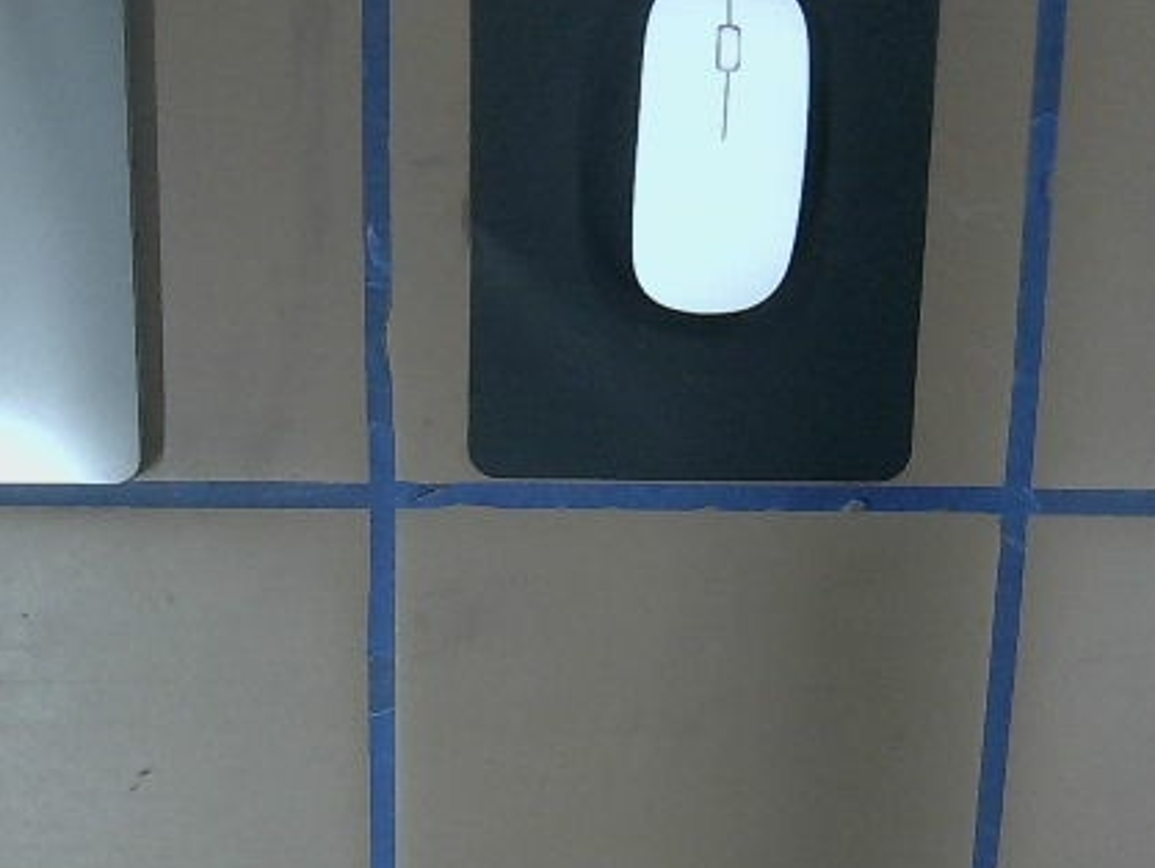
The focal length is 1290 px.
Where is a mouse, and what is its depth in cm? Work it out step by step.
Location: (722, 145)
Edge pixels: (639, 139), (807, 151)
Apparent size = sqrt((807 - 639)^2 + (151 - 139)^2) = 168 px
True size ≈ 5.8 cm
Distance from the camera = focal length * true size / apparent size = 1290 * 5.8 / 168 = 44.5 cm
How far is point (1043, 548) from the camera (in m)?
0.487
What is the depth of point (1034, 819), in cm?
50.7
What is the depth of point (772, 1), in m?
0.437
